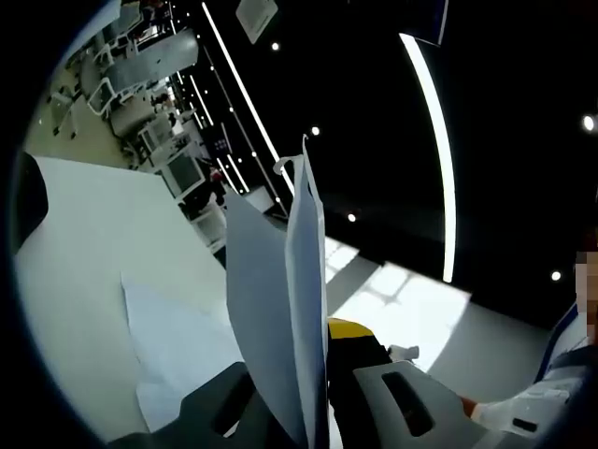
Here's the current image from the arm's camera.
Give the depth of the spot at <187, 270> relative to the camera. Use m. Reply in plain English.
Roughly 0.39 m from the viewpoint.
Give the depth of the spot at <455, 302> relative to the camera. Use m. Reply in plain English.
Roughly 2.19 m from the viewpoint.
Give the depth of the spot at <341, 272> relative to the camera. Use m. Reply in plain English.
Roughly 3.70 m from the viewpoint.
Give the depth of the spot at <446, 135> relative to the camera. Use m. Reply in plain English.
Roughly 1.29 m from the viewpoint.
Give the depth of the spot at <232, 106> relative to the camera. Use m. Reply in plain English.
Roughly 4.27 m from the viewpoint.
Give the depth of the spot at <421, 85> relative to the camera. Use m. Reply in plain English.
Roughly 1.14 m from the viewpoint.
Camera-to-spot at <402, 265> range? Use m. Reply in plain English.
It's 3.26 m away.
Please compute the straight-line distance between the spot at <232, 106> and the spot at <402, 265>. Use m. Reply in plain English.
Just about 5.60 m.
